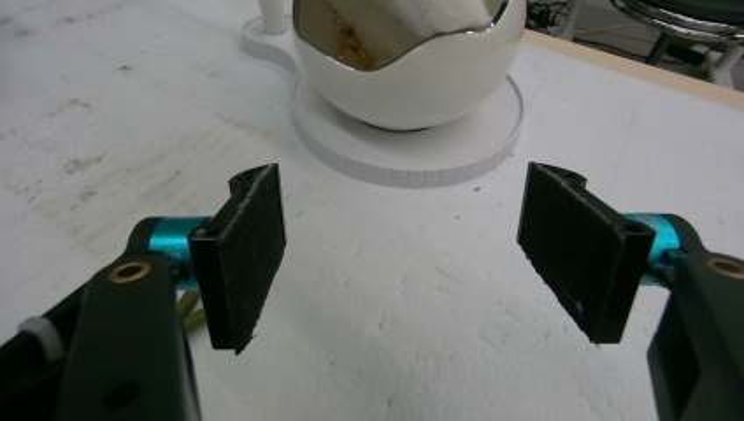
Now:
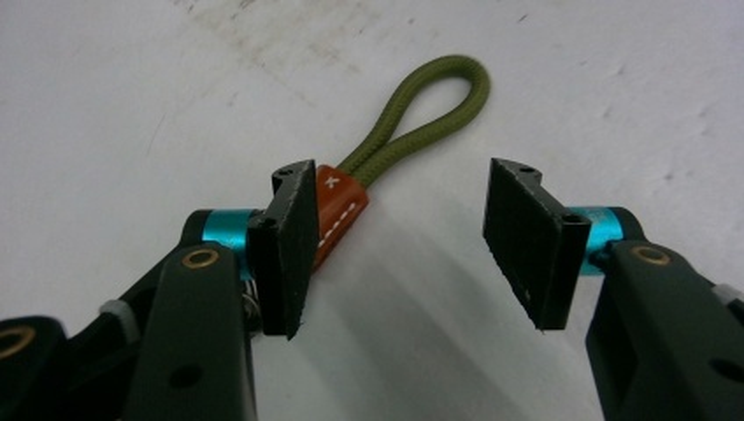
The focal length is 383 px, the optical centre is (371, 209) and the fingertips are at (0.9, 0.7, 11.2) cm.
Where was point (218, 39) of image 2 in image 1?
[55, 226]
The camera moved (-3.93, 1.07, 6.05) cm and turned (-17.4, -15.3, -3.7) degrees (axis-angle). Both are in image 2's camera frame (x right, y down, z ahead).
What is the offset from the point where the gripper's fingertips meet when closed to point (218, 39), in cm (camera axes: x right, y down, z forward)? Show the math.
Match in image 1: (55, 226)
Lens distortion: small
With the camera's turn undone = (55, 226) rotated by (17.4, 15.3, 3.7) degrees = (194, 98)
Parallax in y = 98 - 39 = 59 px
Pixels from centre = 98 - 209 = -111 px
Depth = (focal length * move down - pixels from centre * move ahead) / parallax = (383 * 1.07 - (-111) * 6.05) / 59 = (409.81 - (-671.55)) / 59 = 1081.36 / 59 = 18.3 cm
Right of the camera = (x - centre x) * depth / focal length = (218 - 371) * 18.3 / 383 = -7.3 cm
Down from the camera = (y - centre y) * depth / focal length = (39 - 209) * 18.3 / 383 = -8.1 cm
Offset = (right, down, depth) - fingertips = (-7.3, -8.1, 18.3) - (0.9, 0.7, 11.2) = (-8.2, -8.8, 7.1) cm
Between the fingers? no
